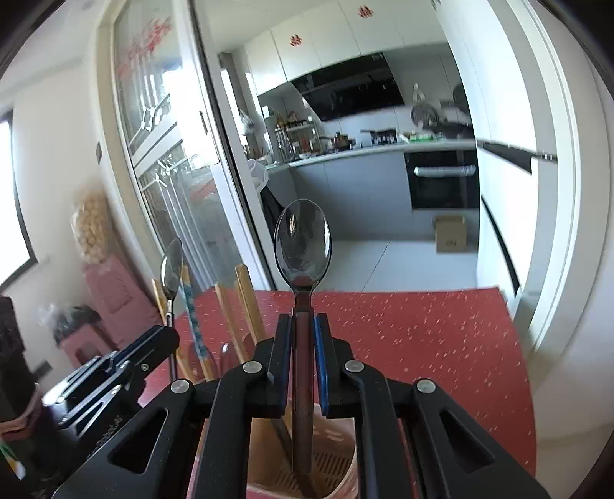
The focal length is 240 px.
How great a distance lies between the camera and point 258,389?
7.1 cm

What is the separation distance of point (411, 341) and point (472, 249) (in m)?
1.54

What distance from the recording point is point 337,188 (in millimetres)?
1897

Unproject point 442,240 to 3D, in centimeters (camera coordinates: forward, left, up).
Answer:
(144.8, -99.6, 15.3)

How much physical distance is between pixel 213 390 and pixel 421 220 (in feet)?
6.16

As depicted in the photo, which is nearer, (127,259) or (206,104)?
(206,104)

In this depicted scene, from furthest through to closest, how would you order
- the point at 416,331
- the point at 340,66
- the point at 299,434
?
the point at 340,66
the point at 416,331
the point at 299,434

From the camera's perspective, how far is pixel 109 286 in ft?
3.45

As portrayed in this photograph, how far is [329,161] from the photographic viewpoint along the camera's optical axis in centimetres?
180.4

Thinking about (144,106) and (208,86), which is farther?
(144,106)

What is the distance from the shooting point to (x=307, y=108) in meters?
2.08

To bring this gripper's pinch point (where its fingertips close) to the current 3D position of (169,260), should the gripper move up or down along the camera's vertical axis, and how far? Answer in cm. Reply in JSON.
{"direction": "up", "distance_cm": 3.8}

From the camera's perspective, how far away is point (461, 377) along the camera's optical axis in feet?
0.76

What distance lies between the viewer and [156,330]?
0.14 m

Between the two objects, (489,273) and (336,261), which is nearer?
(489,273)

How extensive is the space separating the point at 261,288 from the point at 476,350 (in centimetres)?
53.0

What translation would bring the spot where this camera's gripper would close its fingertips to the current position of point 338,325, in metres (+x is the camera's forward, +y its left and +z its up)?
(0.279, -0.066, -0.076)

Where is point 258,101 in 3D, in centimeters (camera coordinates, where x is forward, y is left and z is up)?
(197.2, 43.0, 162.7)

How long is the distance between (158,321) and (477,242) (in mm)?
2335

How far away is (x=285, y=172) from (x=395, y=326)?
194.5 centimetres

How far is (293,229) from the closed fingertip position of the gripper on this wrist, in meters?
0.06

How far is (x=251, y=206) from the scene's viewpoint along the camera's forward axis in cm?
55.4

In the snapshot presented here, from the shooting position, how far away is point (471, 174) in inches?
48.20

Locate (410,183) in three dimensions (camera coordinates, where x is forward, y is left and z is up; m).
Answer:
(1.541, -0.811, 0.579)

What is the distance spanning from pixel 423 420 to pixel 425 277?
4.904 ft

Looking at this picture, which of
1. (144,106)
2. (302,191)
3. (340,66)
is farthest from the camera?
(302,191)

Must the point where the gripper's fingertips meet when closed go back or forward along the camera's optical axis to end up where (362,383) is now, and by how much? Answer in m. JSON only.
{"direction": "back", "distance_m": 0.060}
